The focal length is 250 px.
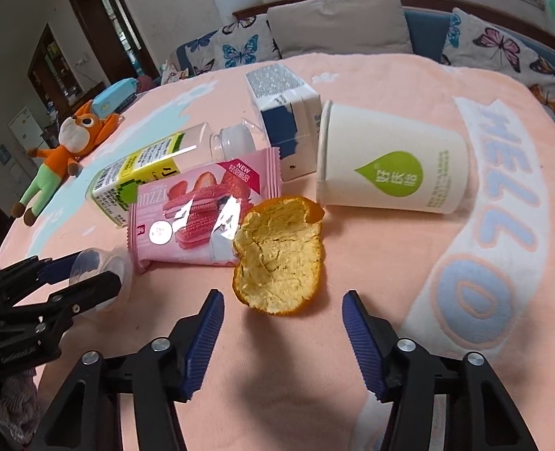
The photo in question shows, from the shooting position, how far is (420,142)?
109 mm

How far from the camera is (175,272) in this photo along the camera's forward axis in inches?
6.65

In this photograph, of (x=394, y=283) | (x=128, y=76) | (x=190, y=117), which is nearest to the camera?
(x=394, y=283)

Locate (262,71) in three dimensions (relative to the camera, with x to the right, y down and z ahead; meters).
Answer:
(-0.014, -0.143, 0.202)

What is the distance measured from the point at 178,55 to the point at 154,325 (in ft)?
5.610

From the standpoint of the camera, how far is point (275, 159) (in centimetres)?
16.4

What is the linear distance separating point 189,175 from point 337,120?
0.342ft

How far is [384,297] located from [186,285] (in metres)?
0.124

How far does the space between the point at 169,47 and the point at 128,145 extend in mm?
1641

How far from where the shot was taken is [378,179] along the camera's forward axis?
0.381 feet

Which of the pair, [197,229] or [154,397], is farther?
[197,229]

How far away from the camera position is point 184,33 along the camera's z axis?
126.3 centimetres

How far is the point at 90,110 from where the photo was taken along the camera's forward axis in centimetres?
45.6

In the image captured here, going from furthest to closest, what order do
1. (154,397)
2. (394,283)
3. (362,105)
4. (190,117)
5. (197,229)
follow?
(190,117), (362,105), (197,229), (394,283), (154,397)

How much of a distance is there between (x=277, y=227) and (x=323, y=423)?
0.352 feet

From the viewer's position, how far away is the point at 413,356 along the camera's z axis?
0.212 ft

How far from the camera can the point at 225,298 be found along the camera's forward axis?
0.146 metres

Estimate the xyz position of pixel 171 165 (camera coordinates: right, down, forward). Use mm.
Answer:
(-79, -45, 173)

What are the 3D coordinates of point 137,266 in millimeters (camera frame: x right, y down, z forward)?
(-107, 31, 169)

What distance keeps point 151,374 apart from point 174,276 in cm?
11.4

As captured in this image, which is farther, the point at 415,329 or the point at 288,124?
the point at 288,124

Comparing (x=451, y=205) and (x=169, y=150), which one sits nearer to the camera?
(x=451, y=205)

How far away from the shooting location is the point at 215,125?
0.298 m
